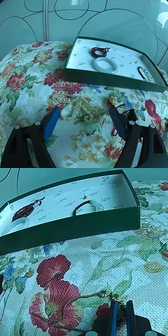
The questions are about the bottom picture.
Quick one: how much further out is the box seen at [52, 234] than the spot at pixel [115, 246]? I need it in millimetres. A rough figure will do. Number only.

30

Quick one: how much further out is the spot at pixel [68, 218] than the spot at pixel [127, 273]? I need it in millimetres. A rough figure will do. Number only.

43

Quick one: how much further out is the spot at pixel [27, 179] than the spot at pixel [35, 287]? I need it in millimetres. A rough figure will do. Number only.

246

